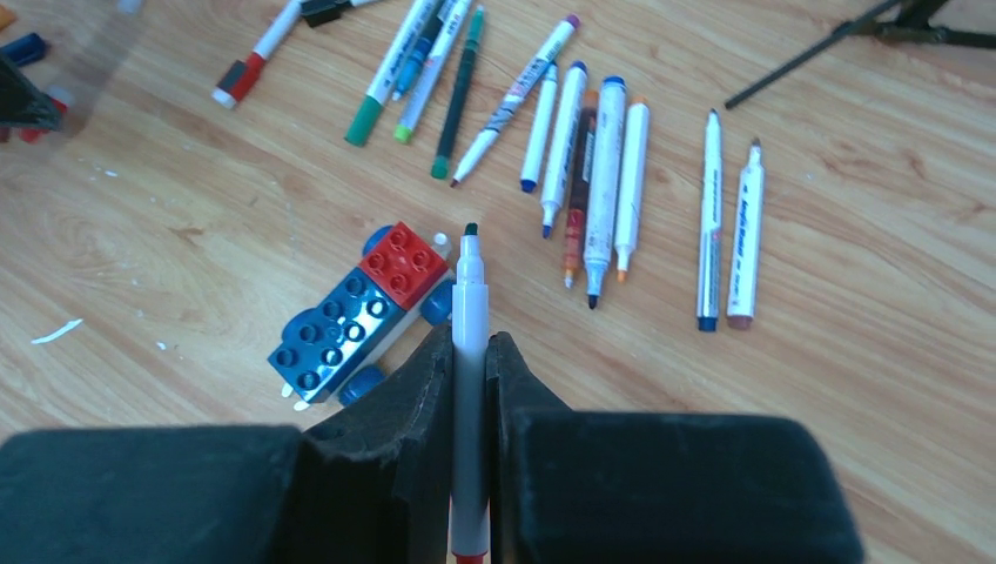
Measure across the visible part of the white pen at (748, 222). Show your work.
True size ≈ 11.0 cm
Opposite edges: (738, 329), (757, 140)
Apparent size = √((757 − 738)² + (329 − 140)²) = 190 px
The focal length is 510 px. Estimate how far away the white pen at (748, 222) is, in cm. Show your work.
Distance = focal length × true size ÷ apparent size = 510 × 11.0 ÷ 190 = 29.5 cm
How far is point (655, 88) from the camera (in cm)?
30.7
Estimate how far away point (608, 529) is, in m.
0.030
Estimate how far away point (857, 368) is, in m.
0.263
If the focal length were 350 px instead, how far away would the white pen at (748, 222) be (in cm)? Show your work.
Distance = focal length × true size ÷ apparent size = 350 × 11.0 ÷ 190 = 20.3 cm
